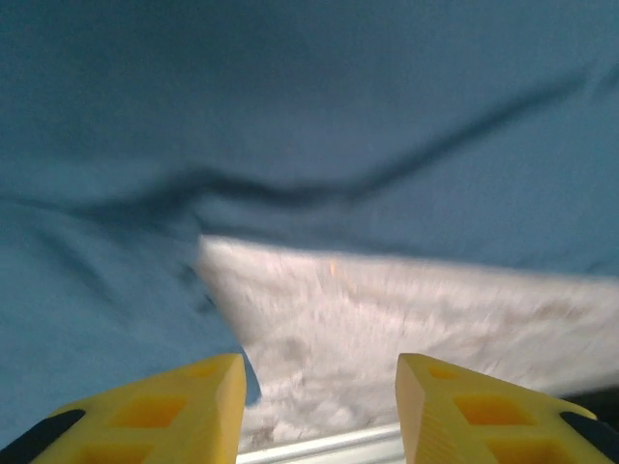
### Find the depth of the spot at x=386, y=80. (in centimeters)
14.4 centimeters

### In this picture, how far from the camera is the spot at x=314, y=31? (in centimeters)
12.9 centimeters

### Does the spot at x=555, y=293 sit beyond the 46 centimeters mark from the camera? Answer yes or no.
No

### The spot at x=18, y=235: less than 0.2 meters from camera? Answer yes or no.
Yes

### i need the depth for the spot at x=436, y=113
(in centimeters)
15.7 centimeters

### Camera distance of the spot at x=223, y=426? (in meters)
0.076 meters

